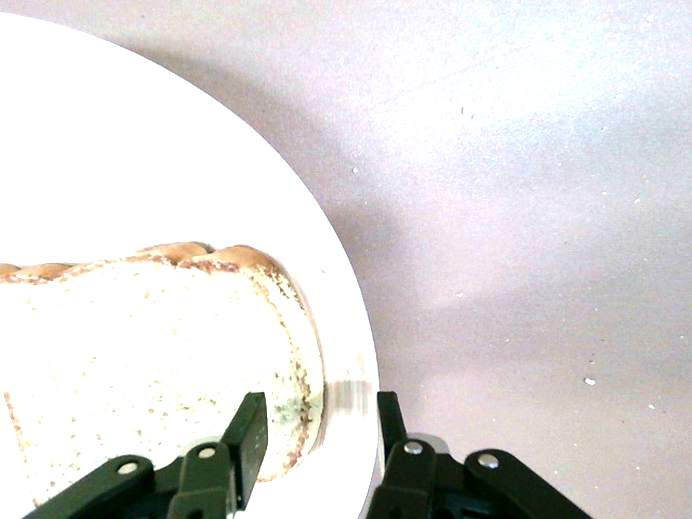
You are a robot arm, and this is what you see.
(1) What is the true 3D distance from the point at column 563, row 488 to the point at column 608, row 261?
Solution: about 5 in
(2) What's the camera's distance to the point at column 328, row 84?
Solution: about 7 in
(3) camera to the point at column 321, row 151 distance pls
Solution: about 8 in
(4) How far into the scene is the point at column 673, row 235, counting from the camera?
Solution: about 8 in
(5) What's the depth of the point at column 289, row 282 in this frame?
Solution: about 7 in
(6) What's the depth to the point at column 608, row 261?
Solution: about 8 in
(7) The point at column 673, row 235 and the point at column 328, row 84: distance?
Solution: about 7 in
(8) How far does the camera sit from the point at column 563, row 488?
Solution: about 9 in
